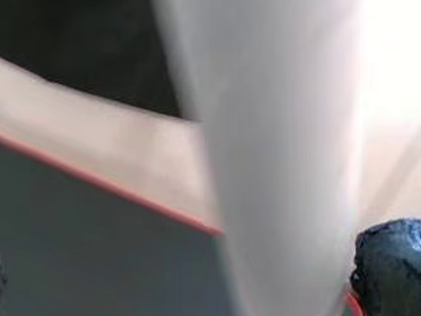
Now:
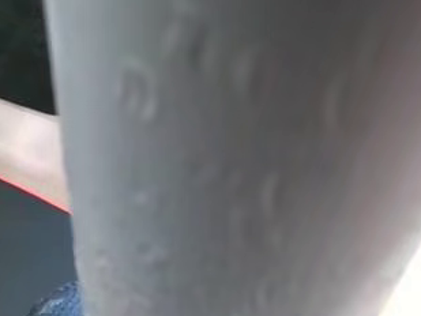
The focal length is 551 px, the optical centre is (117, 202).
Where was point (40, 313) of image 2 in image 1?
on the gripper
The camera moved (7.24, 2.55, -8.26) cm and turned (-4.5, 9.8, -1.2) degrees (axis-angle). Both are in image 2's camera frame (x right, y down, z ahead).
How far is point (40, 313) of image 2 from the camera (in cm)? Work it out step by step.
Same point in image 1: it moves with the camera, so can't triangulate
Depth by eye ≈ 7.7 cm
